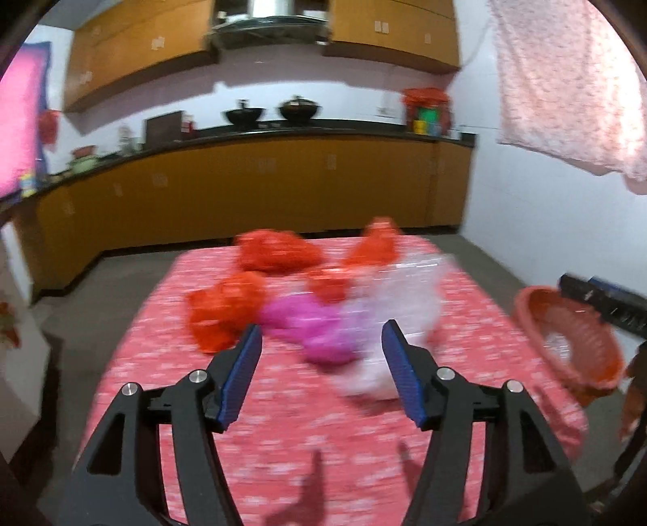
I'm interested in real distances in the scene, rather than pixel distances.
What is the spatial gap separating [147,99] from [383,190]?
2210 millimetres

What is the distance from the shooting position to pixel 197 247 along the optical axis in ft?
5.460

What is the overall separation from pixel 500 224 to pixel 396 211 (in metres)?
0.786

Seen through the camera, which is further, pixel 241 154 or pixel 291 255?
pixel 241 154

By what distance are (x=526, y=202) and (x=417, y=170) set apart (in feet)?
2.628

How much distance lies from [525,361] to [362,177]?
1.526 meters

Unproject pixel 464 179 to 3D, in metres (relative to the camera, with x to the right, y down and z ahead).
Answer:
(1.108, -0.656, 1.658)

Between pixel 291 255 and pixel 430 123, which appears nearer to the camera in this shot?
pixel 291 255

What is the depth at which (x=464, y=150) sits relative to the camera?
60.83 inches

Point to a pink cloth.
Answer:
(565, 81)

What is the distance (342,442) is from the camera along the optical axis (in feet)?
0.556

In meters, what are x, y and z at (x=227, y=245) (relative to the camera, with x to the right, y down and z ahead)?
(-0.681, -0.122, 1.679)

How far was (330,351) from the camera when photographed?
9.04 inches

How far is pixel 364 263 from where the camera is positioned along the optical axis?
11.23 inches

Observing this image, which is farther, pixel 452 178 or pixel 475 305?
pixel 452 178

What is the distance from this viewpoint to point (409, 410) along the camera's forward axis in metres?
0.069

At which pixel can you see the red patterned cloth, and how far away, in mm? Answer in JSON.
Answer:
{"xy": [283, 424], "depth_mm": 184}

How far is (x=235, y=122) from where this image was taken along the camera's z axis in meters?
1.479

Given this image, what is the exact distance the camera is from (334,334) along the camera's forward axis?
0.232 m
